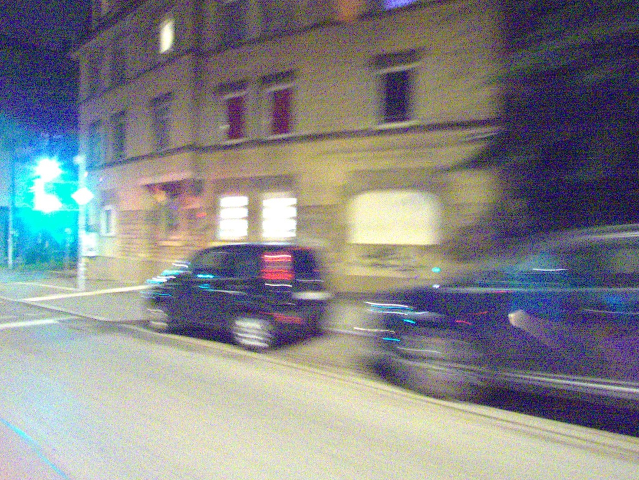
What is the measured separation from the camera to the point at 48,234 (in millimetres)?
29090

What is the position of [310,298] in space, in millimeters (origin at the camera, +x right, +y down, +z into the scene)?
(-139, 825, 6306)

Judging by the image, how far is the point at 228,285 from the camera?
20.6ft

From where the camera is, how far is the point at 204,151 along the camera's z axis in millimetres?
14225

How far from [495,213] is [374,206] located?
3.03m

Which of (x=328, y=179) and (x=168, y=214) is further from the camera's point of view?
(x=168, y=214)

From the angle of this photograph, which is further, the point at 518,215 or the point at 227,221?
the point at 227,221

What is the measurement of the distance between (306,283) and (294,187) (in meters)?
6.82

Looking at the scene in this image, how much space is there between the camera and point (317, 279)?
660 cm

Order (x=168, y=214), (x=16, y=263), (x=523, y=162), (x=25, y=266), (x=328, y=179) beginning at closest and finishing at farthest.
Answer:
1. (x=523, y=162)
2. (x=328, y=179)
3. (x=168, y=214)
4. (x=25, y=266)
5. (x=16, y=263)

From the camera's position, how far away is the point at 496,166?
27.3 feet

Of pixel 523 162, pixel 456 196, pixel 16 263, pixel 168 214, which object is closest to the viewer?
pixel 523 162

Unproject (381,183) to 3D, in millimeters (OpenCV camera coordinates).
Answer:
(1650, -1472, 11799)

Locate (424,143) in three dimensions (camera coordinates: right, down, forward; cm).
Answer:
(269, -242, 1136)

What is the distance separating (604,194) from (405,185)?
16.7 ft

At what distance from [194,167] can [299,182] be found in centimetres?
384

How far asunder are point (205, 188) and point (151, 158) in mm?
2816

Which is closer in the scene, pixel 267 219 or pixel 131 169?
pixel 267 219

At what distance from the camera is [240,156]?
44.8 ft

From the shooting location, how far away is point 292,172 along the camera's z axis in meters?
12.8

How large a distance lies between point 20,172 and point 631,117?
32.0 metres

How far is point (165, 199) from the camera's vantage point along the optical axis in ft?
52.6

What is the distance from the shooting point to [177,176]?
14501mm
